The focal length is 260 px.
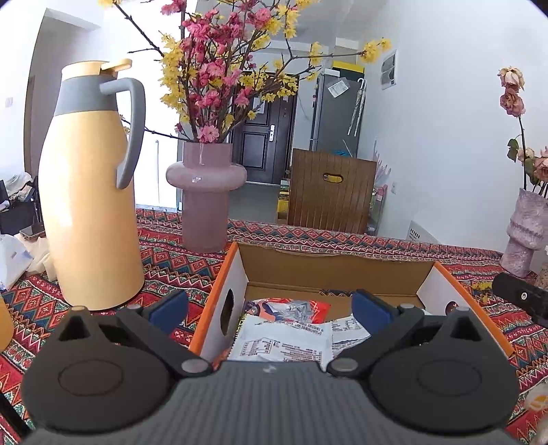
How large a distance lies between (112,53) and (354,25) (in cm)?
294.8

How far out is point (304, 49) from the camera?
3.476 m

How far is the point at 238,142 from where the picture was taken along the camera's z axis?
4520 millimetres

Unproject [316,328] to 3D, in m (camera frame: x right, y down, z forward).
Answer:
(0.039, 0.085, 0.204)

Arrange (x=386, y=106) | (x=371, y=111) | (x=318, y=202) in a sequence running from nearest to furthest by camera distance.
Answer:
(x=318, y=202) → (x=386, y=106) → (x=371, y=111)

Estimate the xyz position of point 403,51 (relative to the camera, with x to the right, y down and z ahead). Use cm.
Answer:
(106.1, -141.6, 147.6)

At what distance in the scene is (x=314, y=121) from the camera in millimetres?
2818

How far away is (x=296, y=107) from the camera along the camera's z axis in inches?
167.29

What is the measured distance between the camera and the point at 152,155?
8.144ft

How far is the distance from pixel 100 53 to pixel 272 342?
11.462 feet

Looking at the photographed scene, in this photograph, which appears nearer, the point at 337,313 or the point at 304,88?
the point at 337,313

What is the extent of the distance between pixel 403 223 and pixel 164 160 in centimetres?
235.0

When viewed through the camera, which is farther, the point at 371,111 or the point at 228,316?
the point at 371,111

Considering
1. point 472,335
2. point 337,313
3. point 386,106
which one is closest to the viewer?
point 472,335

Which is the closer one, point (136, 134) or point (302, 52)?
point (136, 134)

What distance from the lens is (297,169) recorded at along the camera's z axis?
1.131 m

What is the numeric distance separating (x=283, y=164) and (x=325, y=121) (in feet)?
6.146

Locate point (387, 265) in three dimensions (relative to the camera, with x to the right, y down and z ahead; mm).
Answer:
(175, 55, 355)

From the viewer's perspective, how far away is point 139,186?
8.526 feet

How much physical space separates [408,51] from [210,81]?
1.936 metres

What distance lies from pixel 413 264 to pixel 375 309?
0.980 ft

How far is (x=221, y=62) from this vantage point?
271 mm

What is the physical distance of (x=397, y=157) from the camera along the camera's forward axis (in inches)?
67.95
